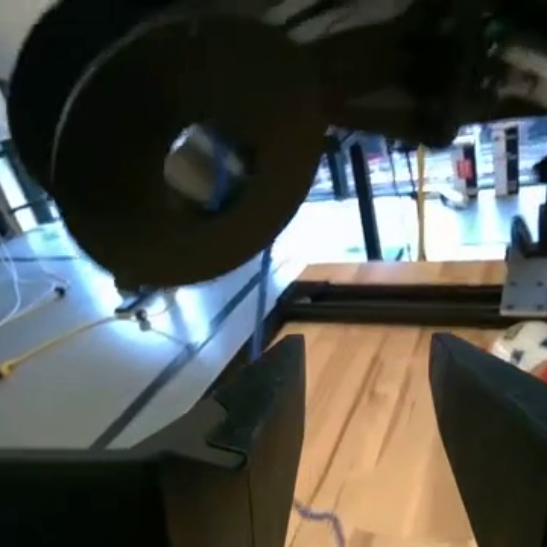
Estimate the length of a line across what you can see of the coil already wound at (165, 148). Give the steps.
Physical span ≈ 6.1 cm
Edge pixels: (54, 142), (318, 158)
Span in pixels = √((318 − 54)² + (158 − 142)²) = 264 px
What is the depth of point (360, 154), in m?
2.087
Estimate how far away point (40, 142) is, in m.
0.104
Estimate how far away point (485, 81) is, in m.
0.150
